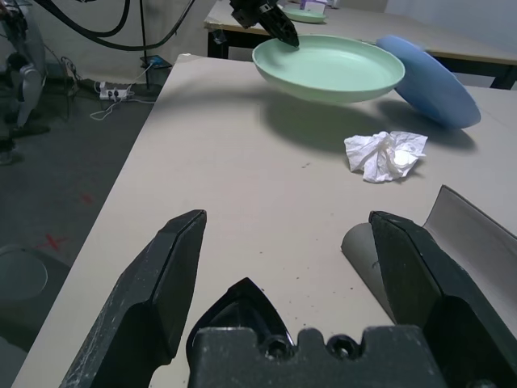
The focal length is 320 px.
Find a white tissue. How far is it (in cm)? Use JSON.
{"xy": [386, 155], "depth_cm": 34.5}
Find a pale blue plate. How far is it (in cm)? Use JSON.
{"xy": [431, 89], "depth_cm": 41.2}
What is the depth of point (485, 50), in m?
1.327
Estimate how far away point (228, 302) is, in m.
0.182
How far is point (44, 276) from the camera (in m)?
0.344
